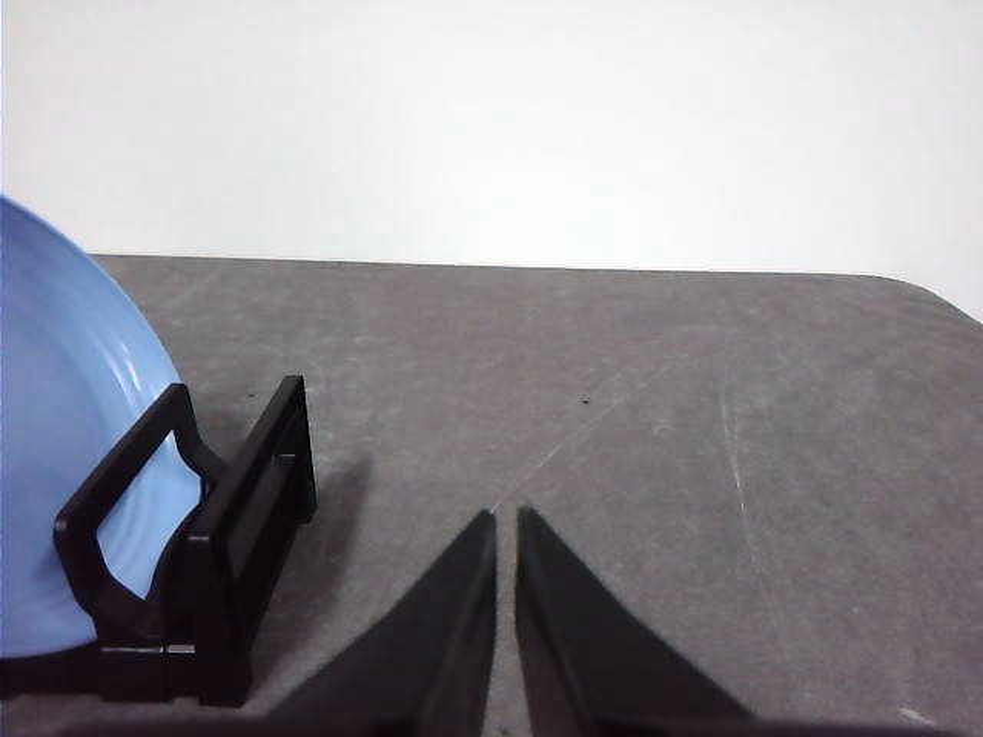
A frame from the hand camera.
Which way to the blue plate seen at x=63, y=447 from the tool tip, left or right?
left

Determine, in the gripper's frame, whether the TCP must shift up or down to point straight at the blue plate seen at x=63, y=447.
down

